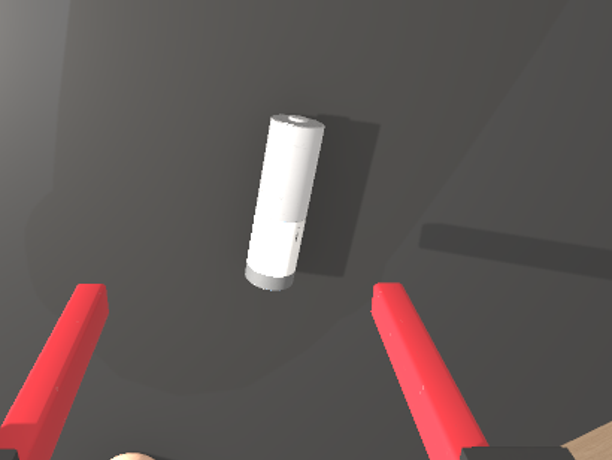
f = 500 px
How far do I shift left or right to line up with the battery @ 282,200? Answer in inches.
right by 0.6 in
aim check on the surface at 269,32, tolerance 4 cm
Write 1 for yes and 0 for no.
0
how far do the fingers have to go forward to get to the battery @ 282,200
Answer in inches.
approx. 2.5 in
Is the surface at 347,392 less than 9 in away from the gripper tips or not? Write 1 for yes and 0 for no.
1
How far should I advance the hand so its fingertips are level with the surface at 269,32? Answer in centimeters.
approx. 8.4 cm
